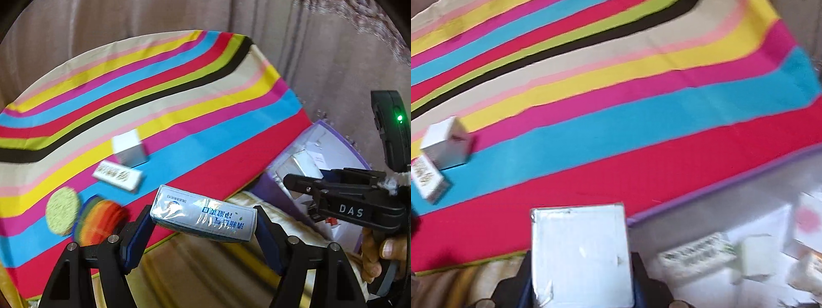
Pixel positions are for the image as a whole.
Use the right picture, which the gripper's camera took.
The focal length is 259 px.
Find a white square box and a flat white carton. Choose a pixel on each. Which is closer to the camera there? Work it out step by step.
White square box: at (582, 259), depth: about 9.8 cm
Flat white carton: at (429, 179), depth: about 24.6 cm
Comparison: 9.8 < 24.6
Closer: white square box
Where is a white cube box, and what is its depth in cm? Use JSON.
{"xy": [448, 143], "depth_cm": 24.1}
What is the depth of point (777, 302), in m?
0.17
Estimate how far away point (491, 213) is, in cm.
22.1
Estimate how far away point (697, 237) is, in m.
0.24
